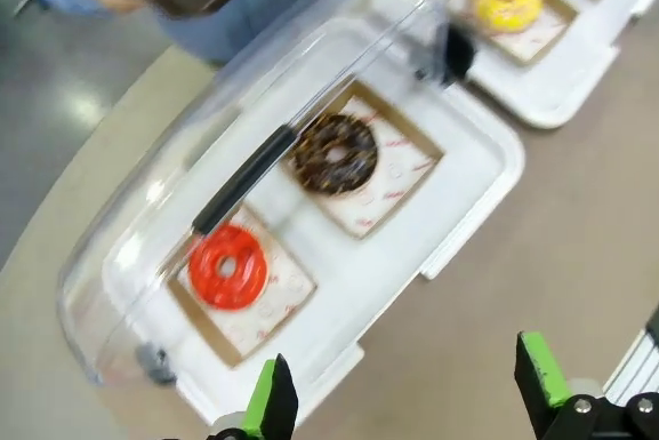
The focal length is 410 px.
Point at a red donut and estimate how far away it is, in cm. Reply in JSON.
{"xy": [226, 268], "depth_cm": 42.1}
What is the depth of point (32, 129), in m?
1.485
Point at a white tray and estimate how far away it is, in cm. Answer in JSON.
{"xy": [359, 276], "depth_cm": 43.3}
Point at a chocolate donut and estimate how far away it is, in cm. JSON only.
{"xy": [336, 151], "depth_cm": 43.0}
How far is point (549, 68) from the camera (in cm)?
45.6
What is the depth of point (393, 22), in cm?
27.8
